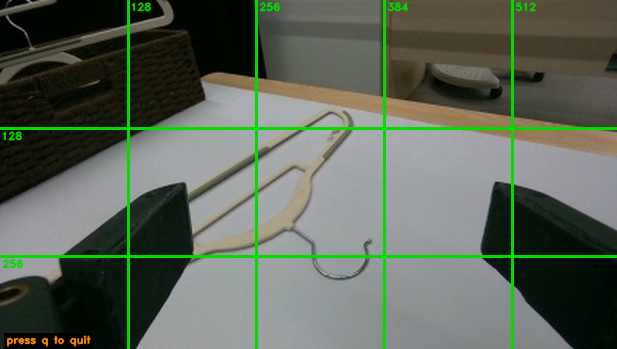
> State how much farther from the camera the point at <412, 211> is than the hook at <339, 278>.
4.8cm
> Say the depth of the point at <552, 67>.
114.2cm
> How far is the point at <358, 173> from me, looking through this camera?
34.8cm
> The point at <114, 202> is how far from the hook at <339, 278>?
27.4cm
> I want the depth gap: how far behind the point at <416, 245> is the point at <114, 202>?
9.4cm
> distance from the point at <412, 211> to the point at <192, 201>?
22.9cm
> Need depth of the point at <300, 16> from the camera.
158.5cm
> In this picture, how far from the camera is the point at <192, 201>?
34.4cm
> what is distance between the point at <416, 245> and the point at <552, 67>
127.3cm
